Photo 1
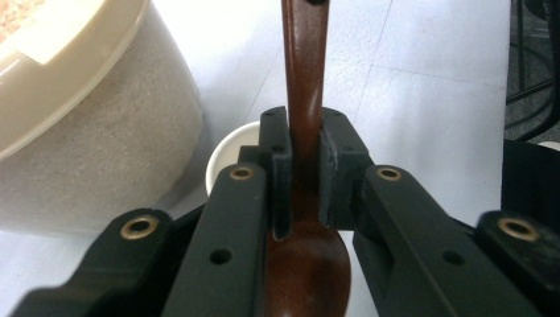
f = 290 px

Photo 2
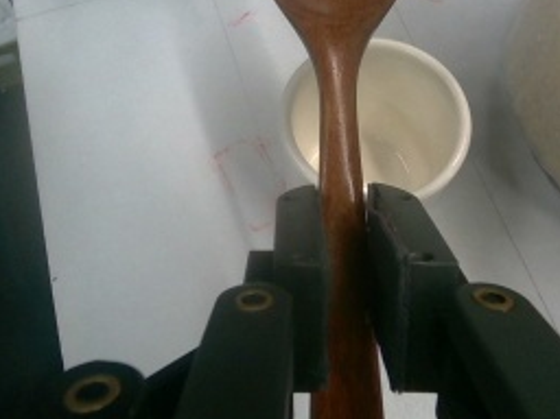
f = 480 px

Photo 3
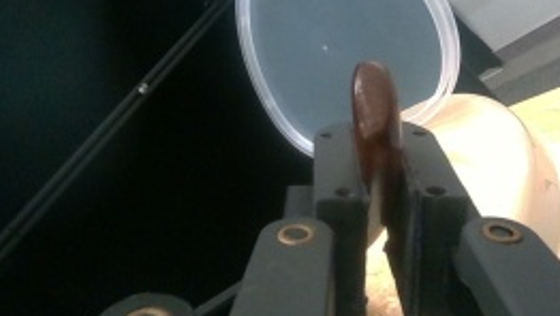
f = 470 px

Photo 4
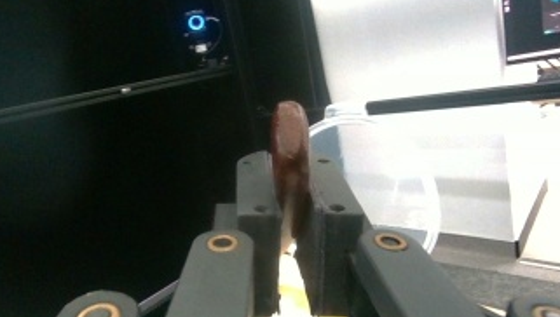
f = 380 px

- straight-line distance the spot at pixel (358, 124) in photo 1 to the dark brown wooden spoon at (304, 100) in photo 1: 16 centimeters
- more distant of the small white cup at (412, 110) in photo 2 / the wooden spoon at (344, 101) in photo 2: the small white cup
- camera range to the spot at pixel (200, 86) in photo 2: 24 centimeters
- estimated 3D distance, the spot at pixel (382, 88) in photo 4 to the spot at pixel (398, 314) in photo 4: 180 centimeters
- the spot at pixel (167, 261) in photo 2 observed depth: 21 centimeters
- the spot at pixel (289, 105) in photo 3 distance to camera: 31 centimeters
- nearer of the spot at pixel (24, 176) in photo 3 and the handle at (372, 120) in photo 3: the handle at (372, 120) in photo 3
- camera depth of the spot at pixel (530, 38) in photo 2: 18 centimeters
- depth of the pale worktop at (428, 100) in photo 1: 24 centimeters
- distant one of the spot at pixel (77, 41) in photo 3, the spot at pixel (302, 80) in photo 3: the spot at pixel (77, 41) in photo 3
